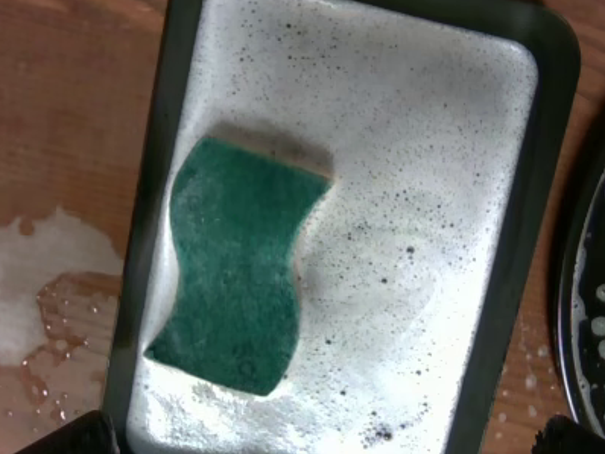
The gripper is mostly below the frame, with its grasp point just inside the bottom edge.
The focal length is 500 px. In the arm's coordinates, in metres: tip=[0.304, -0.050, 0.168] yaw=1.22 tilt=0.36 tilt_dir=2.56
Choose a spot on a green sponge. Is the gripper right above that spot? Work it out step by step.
Green sponge: pixel (243, 196)
Spot straight below the gripper: (300, 300)
Error right in the image ≈ -0.027 m
Error up in the image ≈ 0.052 m
Image right, in the arm's axes = (cos(yaw), sin(yaw)) = (cos(1.22), sin(1.22)) = (0.344, 0.939)
Image up, in the arm's axes = (-sin(yaw), cos(yaw)) = (-0.939, 0.344)
Move = error right * image right + error up * image up = -0.027 * (0.344, 0.939) + 0.052 * (-0.939, 0.344) = (-0.058, -0.007) m
Goal = tip + move = (0.304, -0.050) + (-0.058, -0.007) = (0.246, -0.057) m
Distance to move = sqrt((-0.058)^2 + (-0.007)^2) = 0.058 m
Lined up (within 0.02 m)? 0.058 >= 0.02, so no
